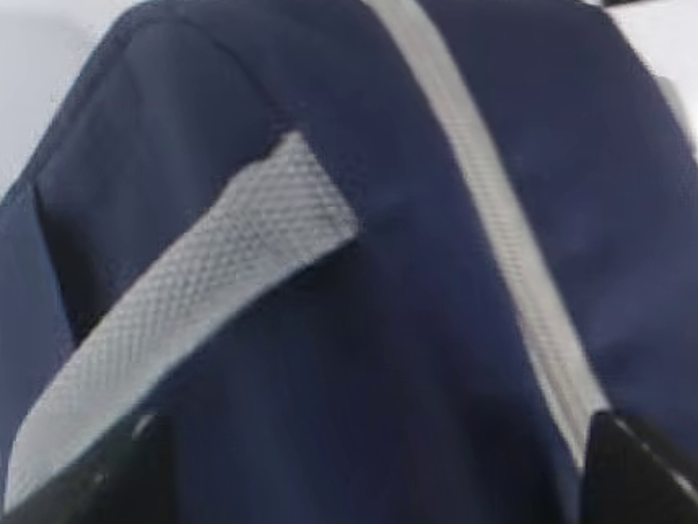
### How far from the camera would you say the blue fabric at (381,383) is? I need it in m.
Approximately 0.117 m

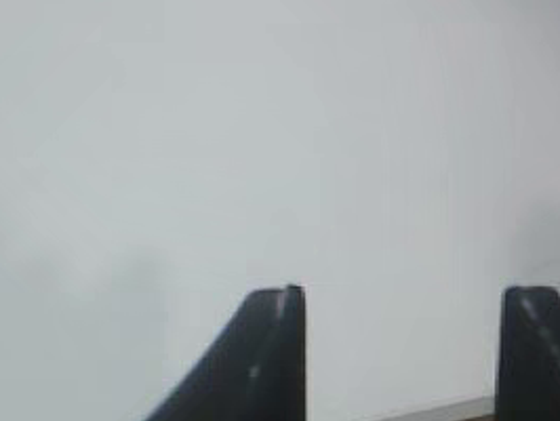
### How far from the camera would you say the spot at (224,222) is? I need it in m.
Approximately 0.412 m

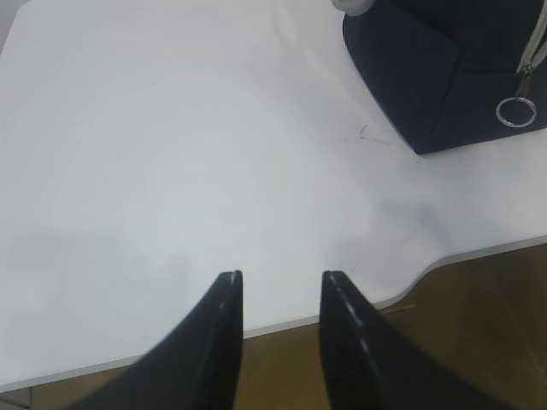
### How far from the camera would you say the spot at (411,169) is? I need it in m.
Approximately 0.438 m

